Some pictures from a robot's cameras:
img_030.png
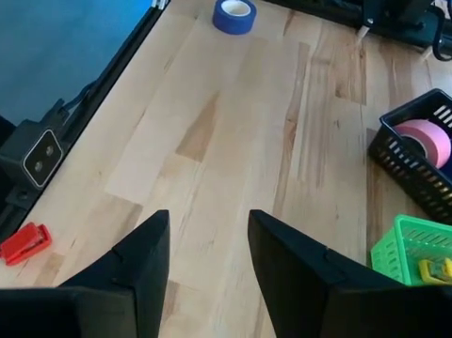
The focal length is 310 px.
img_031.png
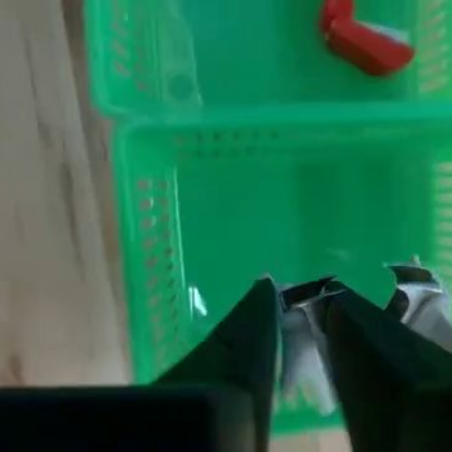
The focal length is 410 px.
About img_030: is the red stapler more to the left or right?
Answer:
Left
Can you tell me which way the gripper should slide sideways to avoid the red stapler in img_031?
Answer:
Left
